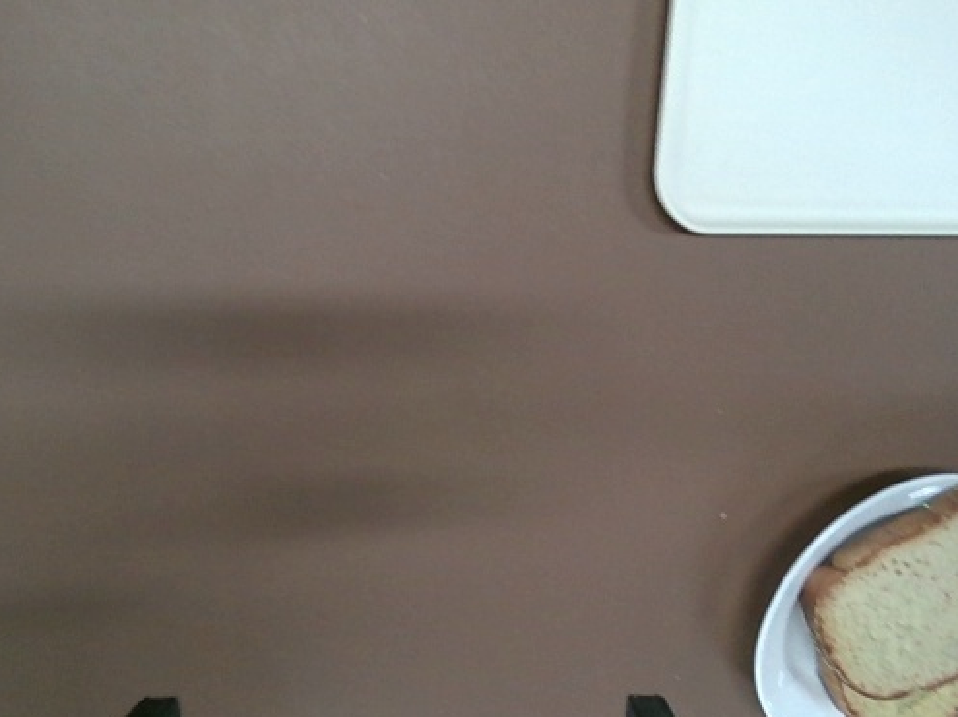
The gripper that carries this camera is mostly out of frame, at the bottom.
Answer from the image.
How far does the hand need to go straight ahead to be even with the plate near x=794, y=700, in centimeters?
33.9cm.
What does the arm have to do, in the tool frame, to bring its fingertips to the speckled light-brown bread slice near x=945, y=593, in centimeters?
Right: 31.8cm; down: 6.9cm; forward: 29.9cm.
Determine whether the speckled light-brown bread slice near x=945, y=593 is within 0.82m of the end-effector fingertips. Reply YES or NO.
YES.
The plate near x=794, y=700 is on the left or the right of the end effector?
Right.
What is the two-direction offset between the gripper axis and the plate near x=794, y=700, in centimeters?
Right: 24.4cm; down: 15.7cm.
